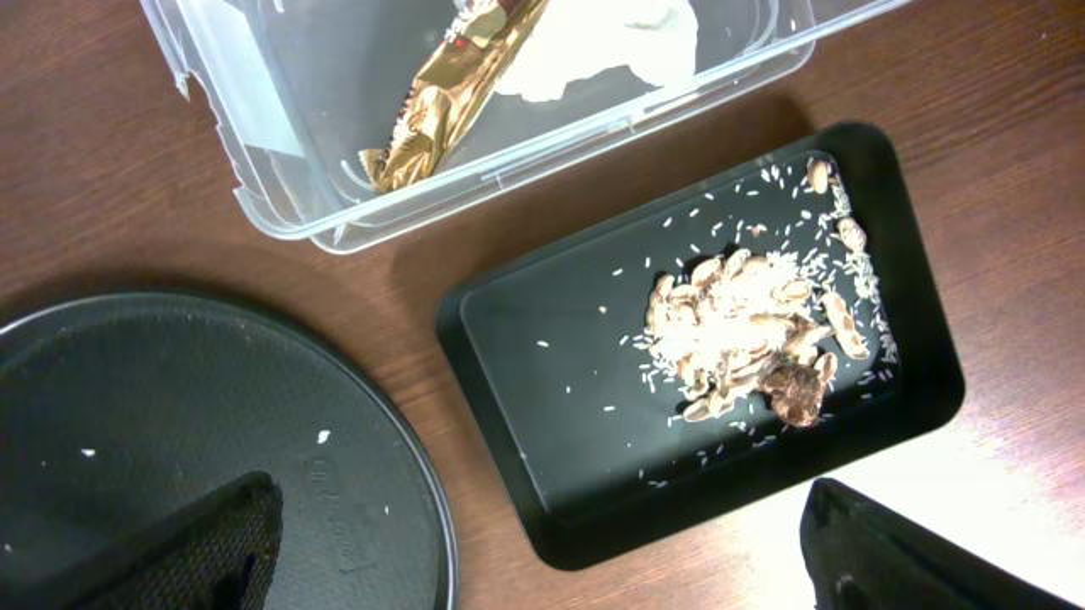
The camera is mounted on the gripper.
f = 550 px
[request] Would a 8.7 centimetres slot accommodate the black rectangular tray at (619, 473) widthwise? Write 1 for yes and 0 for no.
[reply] 0
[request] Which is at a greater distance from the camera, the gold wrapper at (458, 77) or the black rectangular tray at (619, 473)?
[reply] the black rectangular tray
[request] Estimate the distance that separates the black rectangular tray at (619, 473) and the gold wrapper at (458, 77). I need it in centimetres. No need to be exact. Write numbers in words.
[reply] twenty-six centimetres
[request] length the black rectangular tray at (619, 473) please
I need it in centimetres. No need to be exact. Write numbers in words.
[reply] twenty-seven centimetres
